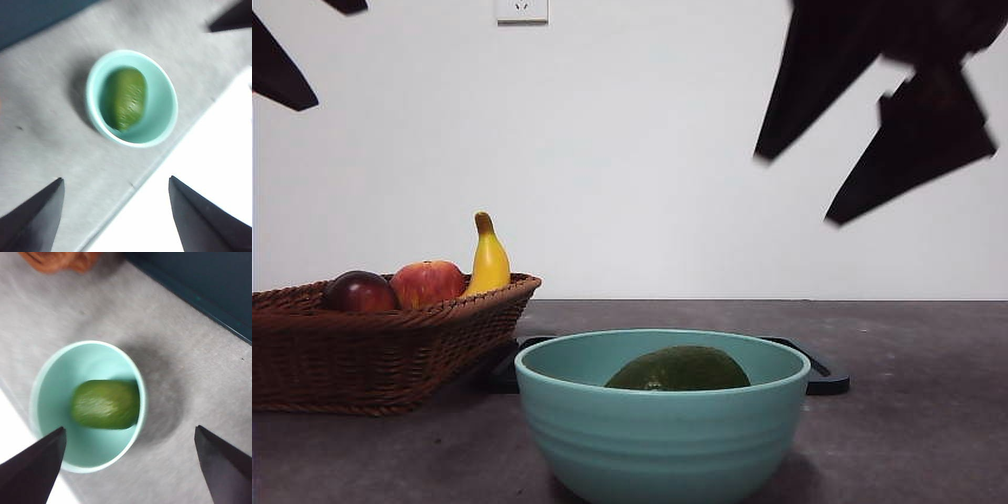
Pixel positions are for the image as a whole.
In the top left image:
1. Align with the bowl at <163, 105>: left or right?
Right.
2. What two moves in the plane perpendicular to the gripper's axis would put the TCP in line with the avocado at <126, 98>? Roughly is fine.
Right 11 mm / up 2 mm.
3. Forward gap along the gripper's axis between gripper tips and the avocado at <126, 98>? Roughly is fine.
Approximately 181 mm.
4. Is the bowl at <163, 105> still farther away than 100 mm along the line the tool tip is pointing? (yes/no)
Yes.
